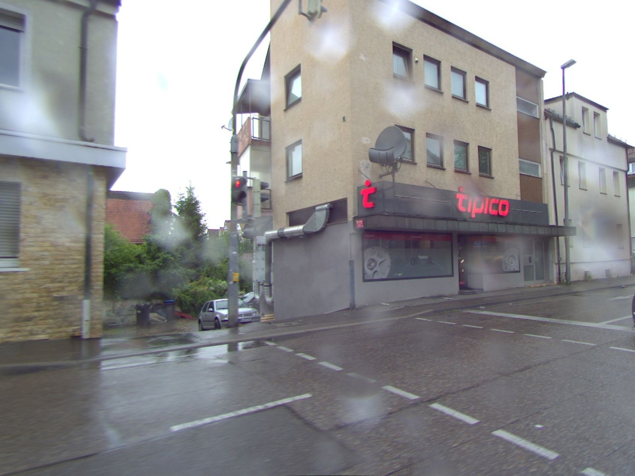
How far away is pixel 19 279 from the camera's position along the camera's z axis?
7.18 m

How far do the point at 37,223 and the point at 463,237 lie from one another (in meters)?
13.7

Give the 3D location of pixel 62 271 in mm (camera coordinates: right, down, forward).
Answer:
(-4739, 607, 7478)

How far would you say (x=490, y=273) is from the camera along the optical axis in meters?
15.3

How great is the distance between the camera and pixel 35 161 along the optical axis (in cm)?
736

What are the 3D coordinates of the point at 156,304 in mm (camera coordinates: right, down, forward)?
(-9016, 3586, 22382)

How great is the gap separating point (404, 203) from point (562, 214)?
38.3ft

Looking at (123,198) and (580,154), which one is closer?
(580,154)

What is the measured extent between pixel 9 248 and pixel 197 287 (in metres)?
17.8

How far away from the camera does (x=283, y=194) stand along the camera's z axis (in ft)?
49.5

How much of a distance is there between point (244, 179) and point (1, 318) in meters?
4.90

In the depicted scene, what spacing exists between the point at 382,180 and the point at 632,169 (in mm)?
50358

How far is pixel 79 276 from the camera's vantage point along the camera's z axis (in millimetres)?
7674

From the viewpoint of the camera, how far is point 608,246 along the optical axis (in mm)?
21288

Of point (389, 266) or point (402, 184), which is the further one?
point (389, 266)

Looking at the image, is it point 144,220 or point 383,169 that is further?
point 144,220

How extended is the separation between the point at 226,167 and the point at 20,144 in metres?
3.69

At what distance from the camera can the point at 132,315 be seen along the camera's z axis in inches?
857

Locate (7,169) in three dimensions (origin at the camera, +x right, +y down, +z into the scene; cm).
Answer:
(-545, -116, 714)

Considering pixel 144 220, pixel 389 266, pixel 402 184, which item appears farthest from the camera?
pixel 144 220

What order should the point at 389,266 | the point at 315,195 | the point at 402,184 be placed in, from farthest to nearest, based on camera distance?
the point at 315,195 > the point at 389,266 > the point at 402,184

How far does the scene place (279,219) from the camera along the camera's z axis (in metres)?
15.3

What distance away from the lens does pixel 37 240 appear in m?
7.33
